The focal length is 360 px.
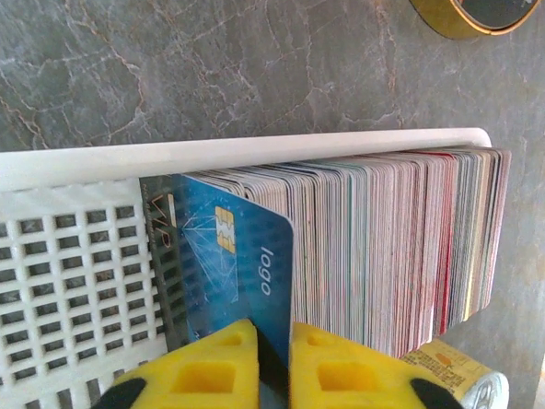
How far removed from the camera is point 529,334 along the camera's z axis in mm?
407

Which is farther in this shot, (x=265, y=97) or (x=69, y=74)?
(x=265, y=97)

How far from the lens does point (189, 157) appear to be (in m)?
0.099

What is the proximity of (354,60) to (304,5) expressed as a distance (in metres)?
0.038

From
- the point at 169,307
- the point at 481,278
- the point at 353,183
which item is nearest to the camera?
the point at 353,183

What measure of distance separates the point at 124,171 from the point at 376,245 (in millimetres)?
85

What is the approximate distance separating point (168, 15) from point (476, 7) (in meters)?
0.163

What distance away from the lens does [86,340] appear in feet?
0.440

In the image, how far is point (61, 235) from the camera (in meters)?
0.122

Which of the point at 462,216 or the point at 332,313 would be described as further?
the point at 462,216

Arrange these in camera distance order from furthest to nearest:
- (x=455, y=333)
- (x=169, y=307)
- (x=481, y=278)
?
(x=455, y=333)
(x=481, y=278)
(x=169, y=307)

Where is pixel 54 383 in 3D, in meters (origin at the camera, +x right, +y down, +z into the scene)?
(-0.080, 0.066, 0.132)

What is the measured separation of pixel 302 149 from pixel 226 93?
47 mm

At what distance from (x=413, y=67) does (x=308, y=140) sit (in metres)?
0.120

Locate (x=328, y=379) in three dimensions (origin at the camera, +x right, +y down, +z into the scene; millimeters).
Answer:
(11, 35, 72)

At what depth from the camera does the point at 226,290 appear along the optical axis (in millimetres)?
101

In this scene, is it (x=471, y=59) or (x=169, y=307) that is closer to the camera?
(x=169, y=307)

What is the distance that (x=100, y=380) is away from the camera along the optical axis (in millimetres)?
141

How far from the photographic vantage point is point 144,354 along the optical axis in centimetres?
14.7

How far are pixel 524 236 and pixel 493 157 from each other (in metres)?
0.234

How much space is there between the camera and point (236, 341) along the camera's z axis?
81 millimetres

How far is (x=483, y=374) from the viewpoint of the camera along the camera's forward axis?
0.666 feet

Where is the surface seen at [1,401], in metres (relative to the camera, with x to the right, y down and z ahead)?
(-0.093, 0.068, 0.124)
